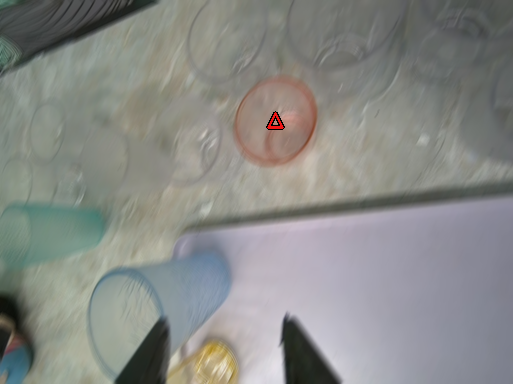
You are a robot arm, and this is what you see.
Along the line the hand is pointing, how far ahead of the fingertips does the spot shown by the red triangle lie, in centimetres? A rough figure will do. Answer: 24 centimetres.
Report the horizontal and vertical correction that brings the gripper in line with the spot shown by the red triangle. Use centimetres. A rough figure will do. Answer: Right 7 centimetres / up 2 centimetres.
